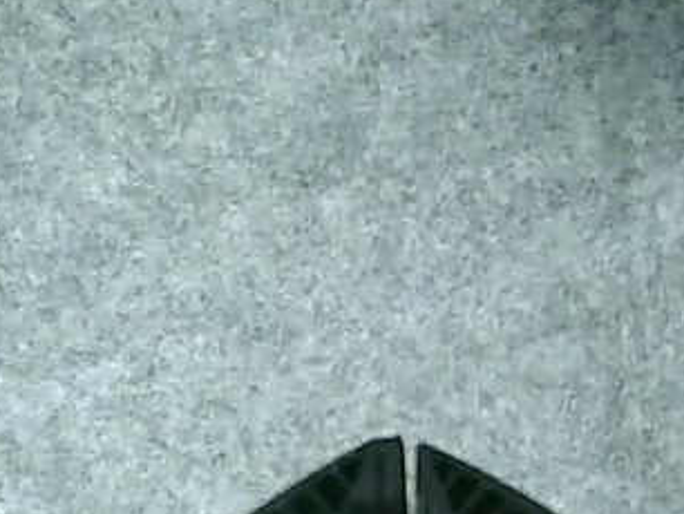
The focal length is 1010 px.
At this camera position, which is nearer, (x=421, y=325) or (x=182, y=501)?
(x=421, y=325)

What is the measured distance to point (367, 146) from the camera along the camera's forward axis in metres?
0.21

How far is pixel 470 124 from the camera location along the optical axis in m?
0.20

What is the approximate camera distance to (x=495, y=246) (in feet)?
0.69

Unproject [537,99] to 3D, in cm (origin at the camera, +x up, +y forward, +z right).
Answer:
(3.2, 19.9, 3.9)

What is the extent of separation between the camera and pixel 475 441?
221 mm

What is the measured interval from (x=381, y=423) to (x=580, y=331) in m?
0.05

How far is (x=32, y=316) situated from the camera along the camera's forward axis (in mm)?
238

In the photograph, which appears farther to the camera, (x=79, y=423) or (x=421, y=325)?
(x=79, y=423)

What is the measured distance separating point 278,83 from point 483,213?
50 mm

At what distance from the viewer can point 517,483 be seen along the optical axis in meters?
0.22

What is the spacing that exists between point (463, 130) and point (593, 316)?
4.7 centimetres

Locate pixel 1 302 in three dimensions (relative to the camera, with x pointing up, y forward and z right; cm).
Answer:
(-1.1, 23.9, -7.6)

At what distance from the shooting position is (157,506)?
0.798 ft

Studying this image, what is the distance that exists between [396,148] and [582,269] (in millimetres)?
46

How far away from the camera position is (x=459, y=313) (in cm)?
21.4

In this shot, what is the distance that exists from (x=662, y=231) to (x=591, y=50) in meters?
0.04

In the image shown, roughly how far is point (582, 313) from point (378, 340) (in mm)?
45

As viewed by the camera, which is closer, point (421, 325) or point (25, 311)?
point (421, 325)

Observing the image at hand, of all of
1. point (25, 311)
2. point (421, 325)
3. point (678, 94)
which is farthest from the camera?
point (25, 311)

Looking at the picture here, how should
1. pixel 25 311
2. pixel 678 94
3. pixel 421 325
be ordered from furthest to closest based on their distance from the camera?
pixel 25 311 > pixel 421 325 > pixel 678 94

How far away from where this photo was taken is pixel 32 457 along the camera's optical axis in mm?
248

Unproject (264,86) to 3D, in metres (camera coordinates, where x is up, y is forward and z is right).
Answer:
(0.035, 0.212, -0.016)
